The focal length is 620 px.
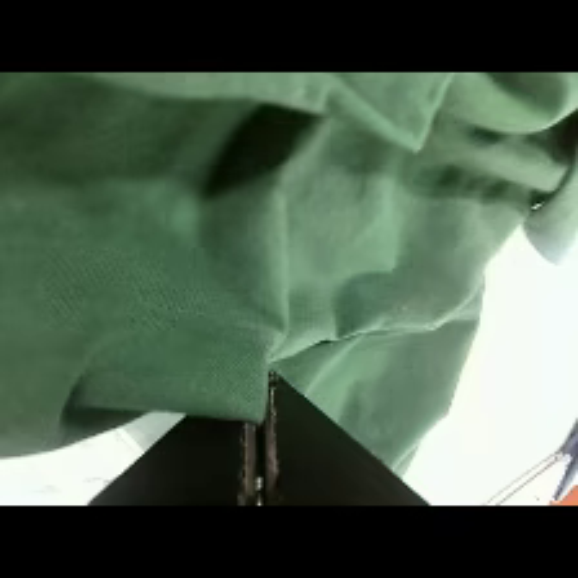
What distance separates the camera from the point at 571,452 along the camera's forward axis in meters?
0.699

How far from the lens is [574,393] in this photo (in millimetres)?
575

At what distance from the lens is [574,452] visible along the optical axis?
70.4 centimetres
